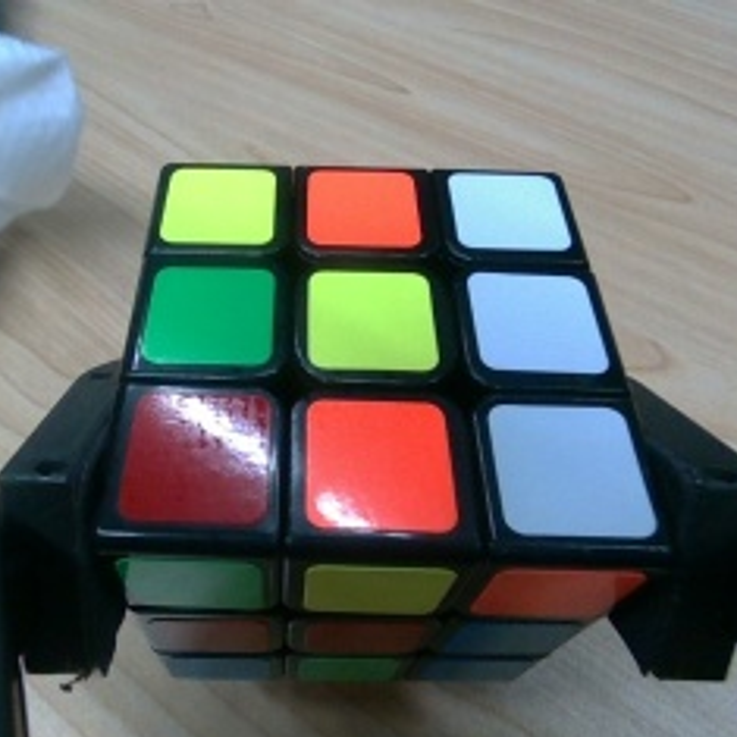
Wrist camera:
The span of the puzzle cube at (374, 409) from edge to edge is 5.7 centimeters.
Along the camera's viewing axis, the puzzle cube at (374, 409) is 7.6 centimeters out.
